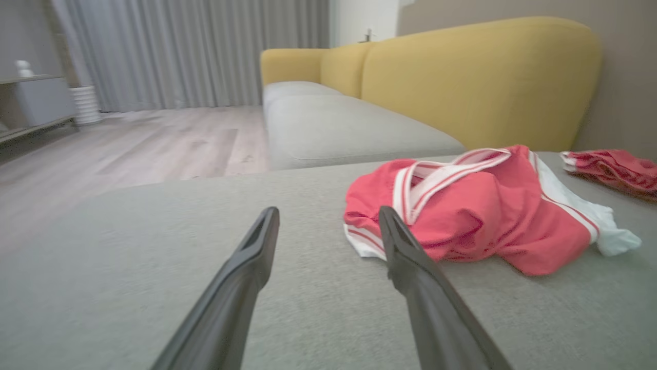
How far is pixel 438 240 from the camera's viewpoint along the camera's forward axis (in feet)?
0.686

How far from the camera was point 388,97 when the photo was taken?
1.281 meters

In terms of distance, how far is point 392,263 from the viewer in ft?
0.283

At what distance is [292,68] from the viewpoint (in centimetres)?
263.8

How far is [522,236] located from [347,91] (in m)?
1.776

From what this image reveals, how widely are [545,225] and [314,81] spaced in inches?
110.08

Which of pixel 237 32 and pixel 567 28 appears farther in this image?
pixel 237 32

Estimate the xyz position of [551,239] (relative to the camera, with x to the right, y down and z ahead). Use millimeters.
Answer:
(205, 40, 223)

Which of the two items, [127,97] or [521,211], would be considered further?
[127,97]

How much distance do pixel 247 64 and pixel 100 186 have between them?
2.660 meters

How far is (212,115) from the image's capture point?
280.7 cm

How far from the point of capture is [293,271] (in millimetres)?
225

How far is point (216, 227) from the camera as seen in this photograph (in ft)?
0.934

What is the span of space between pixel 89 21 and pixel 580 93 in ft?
14.308

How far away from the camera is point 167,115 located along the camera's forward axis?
9.368ft

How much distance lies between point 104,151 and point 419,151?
2.133 metres

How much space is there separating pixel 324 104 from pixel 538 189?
3.259ft

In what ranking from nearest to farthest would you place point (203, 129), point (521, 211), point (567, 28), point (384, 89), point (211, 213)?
point (521, 211) → point (211, 213) → point (567, 28) → point (384, 89) → point (203, 129)

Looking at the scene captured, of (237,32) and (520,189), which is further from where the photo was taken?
(237,32)

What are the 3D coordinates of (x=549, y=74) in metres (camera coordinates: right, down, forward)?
(0.566, -0.310, 0.611)

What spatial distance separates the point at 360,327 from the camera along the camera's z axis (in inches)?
7.20

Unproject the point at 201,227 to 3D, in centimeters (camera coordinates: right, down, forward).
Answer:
(-14.5, 3.6, 28.4)

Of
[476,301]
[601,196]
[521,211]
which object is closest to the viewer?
[476,301]
